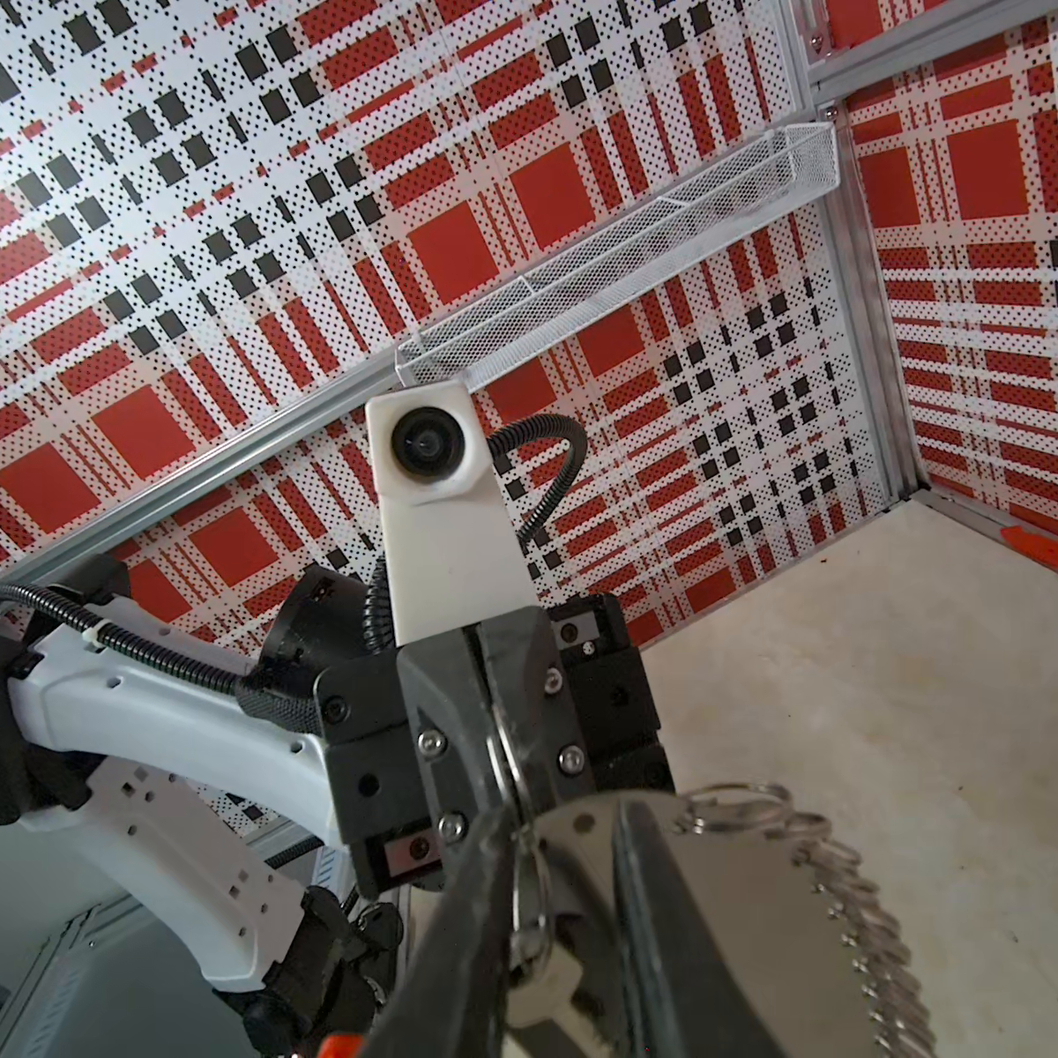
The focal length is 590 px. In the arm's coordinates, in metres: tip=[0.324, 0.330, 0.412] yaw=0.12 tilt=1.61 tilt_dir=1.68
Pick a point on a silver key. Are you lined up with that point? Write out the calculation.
Silver key: pixel (548, 972)
Going straight down, the gripper lands at: (579, 902)
Gap right in the picture ≈ -0.008 m
Gap up in the picture ≈ -0.006 m
Picture right, in the arm's axes = (cos(yaw), sin(yaw)) = (cos(0.12), sin(0.12)) = (0.993, 0.120)
Picture up, in the arm's axes = (-sin(yaw), cos(yaw)) = (-0.120, 0.993)
Move = gap right × picture right + gap up × picture up = -0.008 × (0.993, 0.120) + (-0.006) × (-0.120, 0.993) = (-0.007, -0.007) m
Target = tip + move = (0.324, 0.330) + (-0.007, -0.007) = (0.317, 0.323) m
Distance to move = √((-0.007)² + (-0.007)²) = 0.010 m
Lined up (within 0.02 m)? 0.010 < 0.02, so yes
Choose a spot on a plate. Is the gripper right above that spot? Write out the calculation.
Plate: pixel (738, 918)
Going straight down, the gripper lands at: (579, 902)
Gap right in the picture ≈ 0.024 m
Gap up in the picture ≈ -0.003 m
Picture right, in the arm's axes = (cos(yaw), sin(yaw)) = (cos(0.12), sin(0.12)) = (0.993, 0.120)
Picture up, in the arm's axes = (-sin(yaw), cos(yaw)) = (-0.120, 0.993)
Move = gap right × picture right + gap up × picture up = 0.024 × (0.993, 0.120) + (-0.003) × (-0.120, 0.993) = (0.024, 0.000) m
Target = tip + move = (0.324, 0.330) + (0.024, 0.000) = (0.348, 0.330) m
Distance to move = √(0.024² + 0.000²) = 0.024 m
Lined up (within 0.02 m)? 0.024 ≥ 0.02, so no
